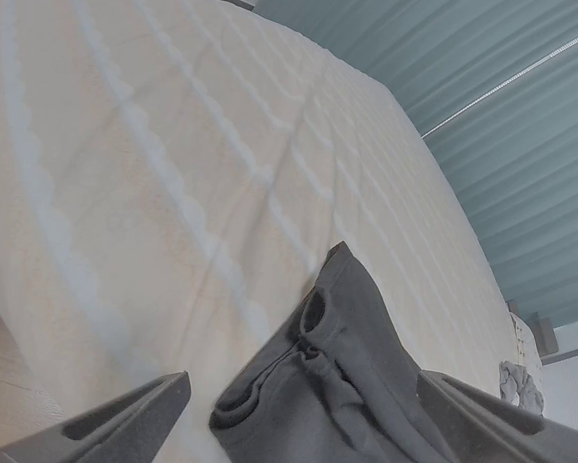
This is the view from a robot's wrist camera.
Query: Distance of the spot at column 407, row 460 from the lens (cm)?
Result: Around 15.5 centimeters.
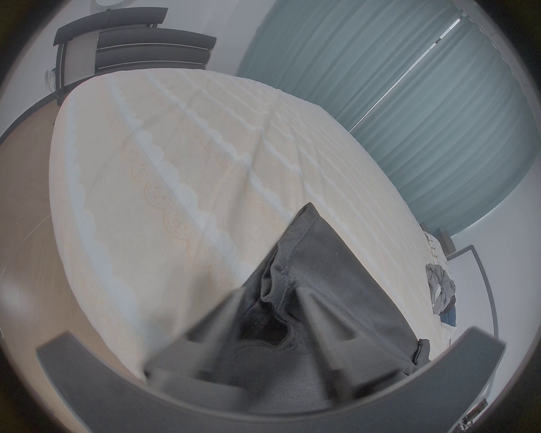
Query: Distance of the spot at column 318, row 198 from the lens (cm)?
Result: Around 20.1 centimeters.
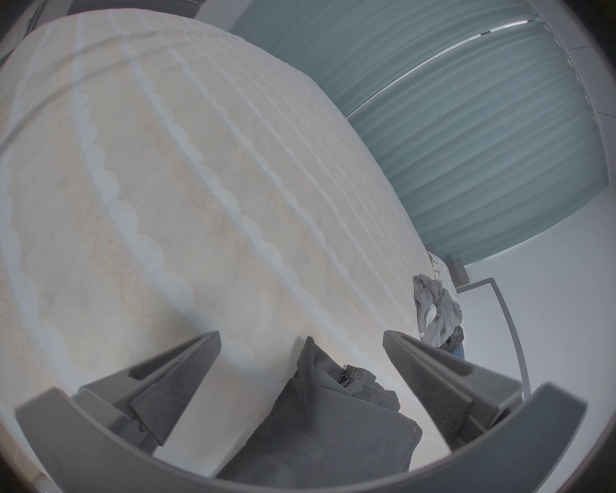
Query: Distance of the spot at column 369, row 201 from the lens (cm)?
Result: Around 45.0 centimeters.
